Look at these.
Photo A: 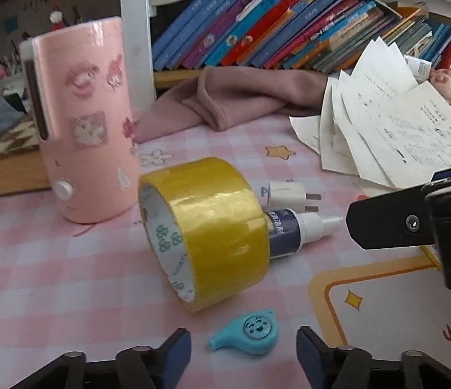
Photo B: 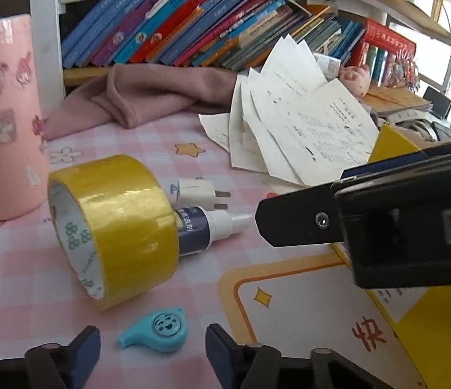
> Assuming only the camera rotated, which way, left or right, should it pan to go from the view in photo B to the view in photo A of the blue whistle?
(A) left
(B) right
A
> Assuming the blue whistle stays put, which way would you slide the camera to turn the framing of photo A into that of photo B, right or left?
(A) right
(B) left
A
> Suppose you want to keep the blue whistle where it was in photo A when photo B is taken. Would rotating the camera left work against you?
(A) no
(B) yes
A
